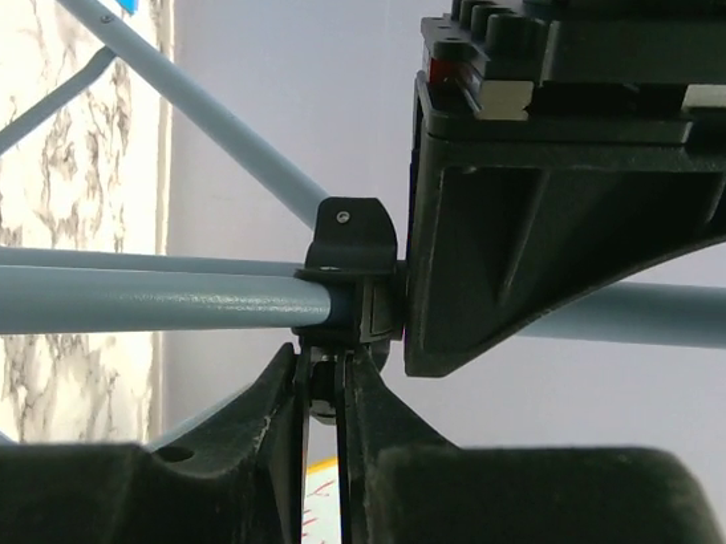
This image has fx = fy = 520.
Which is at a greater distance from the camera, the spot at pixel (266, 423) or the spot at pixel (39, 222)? The spot at pixel (39, 222)
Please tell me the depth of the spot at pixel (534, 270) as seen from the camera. Roughly 13.2 centimeters
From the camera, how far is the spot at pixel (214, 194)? Roughly 59.1 centimeters
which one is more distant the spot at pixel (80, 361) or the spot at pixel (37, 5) The spot at pixel (80, 361)
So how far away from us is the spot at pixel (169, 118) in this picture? Roughly 58.1 centimeters
